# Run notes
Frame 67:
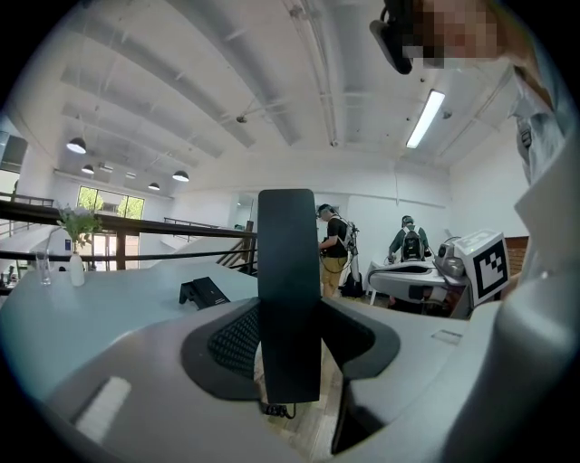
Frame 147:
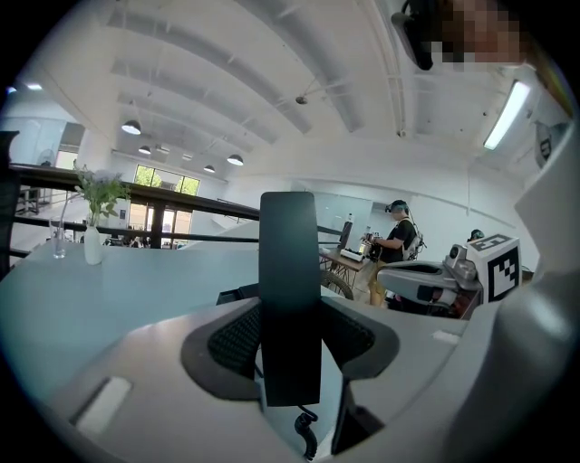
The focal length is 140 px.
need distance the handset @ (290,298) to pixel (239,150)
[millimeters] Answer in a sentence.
From the handset @ (290,298) to pixel (239,150) it is 6244mm.
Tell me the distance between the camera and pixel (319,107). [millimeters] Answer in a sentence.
The estimated depth of pixel (319,107) from the camera is 2413mm.
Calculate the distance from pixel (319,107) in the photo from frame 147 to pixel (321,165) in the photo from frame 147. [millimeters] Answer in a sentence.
The vector from pixel (319,107) in the photo from frame 147 to pixel (321,165) in the photo from frame 147 has a length of 1424mm.
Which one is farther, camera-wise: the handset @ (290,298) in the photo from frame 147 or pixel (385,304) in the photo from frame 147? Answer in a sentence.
Of the handset @ (290,298) in the photo from frame 147 and pixel (385,304) in the photo from frame 147, the one farther from the camera is pixel (385,304) in the photo from frame 147.
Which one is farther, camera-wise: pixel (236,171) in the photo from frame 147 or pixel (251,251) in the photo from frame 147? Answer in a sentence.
Of pixel (236,171) in the photo from frame 147 and pixel (251,251) in the photo from frame 147, the one farther from the camera is pixel (236,171) in the photo from frame 147.
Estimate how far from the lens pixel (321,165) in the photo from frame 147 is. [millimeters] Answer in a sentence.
The camera's distance to pixel (321,165) in the photo from frame 147 comes out to 3289mm.
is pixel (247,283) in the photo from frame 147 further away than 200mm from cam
Yes.
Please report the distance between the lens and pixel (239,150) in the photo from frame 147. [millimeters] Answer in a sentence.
Pixel (239,150) in the photo from frame 147 sits 4929mm from the camera.
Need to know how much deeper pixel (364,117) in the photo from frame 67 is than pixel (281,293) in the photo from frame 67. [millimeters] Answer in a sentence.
Seen from the camera, pixel (364,117) in the photo from frame 67 lies further off than pixel (281,293) in the photo from frame 67 by about 1884mm.
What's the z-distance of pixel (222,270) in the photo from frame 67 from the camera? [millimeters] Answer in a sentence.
The estimated depth of pixel (222,270) in the photo from frame 67 from the camera is 901mm.
